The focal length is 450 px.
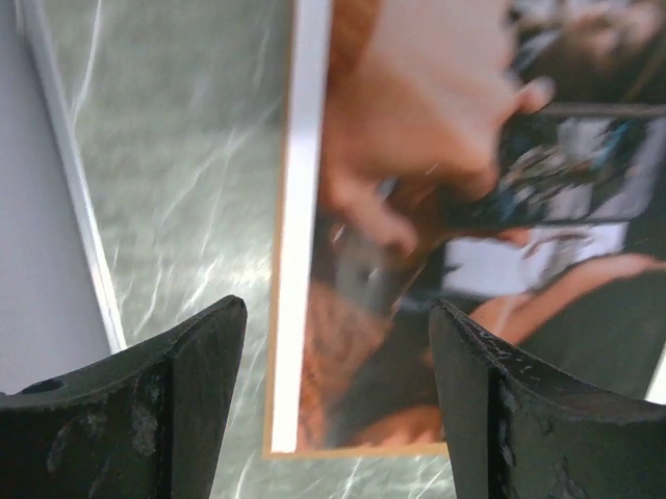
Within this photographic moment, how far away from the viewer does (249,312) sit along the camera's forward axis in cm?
27.8

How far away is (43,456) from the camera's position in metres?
0.054

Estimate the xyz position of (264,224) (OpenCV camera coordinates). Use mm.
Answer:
(-39, -15, 259)

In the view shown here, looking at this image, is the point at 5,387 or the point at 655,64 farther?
the point at 5,387

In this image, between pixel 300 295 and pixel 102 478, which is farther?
pixel 300 295

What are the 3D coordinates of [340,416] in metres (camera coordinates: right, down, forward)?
(0.006, 0.116, 0.310)

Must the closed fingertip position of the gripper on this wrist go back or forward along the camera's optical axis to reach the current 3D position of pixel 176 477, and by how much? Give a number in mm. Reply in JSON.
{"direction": "back", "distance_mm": 57}

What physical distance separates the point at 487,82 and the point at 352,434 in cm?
24.6

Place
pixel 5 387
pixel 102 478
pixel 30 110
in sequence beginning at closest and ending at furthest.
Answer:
pixel 102 478
pixel 30 110
pixel 5 387

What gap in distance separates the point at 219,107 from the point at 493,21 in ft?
0.492

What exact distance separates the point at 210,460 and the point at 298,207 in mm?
161

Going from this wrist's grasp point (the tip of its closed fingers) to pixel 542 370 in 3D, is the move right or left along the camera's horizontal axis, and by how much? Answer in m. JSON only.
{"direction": "right", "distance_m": 0.040}

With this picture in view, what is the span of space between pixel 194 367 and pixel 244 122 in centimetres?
16.6

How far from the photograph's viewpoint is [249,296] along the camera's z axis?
275 mm

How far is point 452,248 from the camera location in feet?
0.895

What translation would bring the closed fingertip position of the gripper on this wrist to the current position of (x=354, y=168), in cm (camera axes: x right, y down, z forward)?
(1.1, -6.3, 10.1)

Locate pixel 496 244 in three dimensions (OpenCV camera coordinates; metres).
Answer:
(0.102, -0.003, 0.275)

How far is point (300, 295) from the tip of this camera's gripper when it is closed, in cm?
12.8

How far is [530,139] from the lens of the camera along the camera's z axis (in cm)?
25.3

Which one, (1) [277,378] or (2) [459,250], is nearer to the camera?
(2) [459,250]

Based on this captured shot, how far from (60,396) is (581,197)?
0.929 feet

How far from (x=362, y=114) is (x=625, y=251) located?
0.197 m

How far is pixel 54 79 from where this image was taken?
0.223 metres

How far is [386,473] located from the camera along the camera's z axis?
340 millimetres

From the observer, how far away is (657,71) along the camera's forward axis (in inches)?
9.66

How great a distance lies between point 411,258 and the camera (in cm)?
27.2

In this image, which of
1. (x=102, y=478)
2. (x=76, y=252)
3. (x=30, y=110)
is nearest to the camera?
(x=102, y=478)
